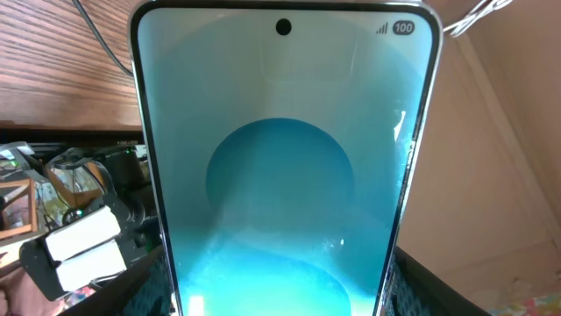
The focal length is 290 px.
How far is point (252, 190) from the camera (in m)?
0.078
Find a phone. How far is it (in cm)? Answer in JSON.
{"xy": [283, 84], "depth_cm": 6.8}
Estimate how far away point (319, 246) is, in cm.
8.4
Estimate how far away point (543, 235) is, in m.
0.777
